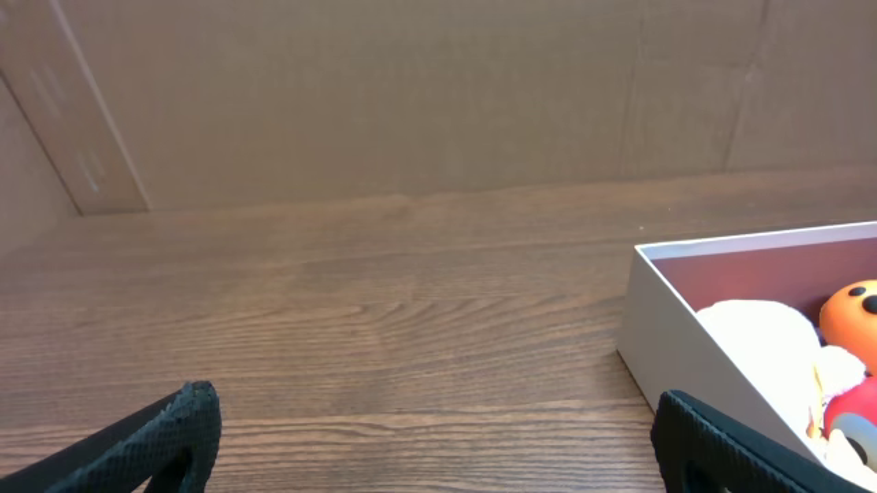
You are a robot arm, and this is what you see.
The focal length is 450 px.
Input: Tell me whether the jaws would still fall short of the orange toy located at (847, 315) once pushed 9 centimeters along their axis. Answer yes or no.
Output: yes
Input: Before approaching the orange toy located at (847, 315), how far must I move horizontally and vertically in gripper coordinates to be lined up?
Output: 25.9 centimeters right; 9.0 centimeters down
